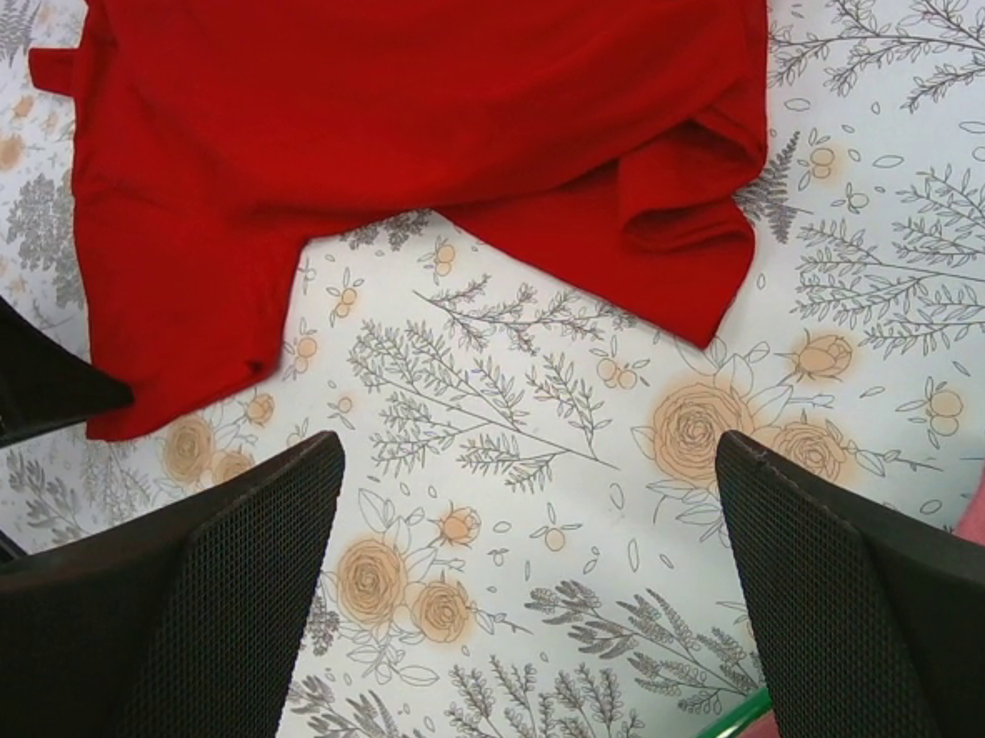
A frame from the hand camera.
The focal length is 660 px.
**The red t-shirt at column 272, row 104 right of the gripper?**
No

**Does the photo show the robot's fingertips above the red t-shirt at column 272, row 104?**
No

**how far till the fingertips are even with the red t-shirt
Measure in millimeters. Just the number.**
293

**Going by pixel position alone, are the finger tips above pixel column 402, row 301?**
No

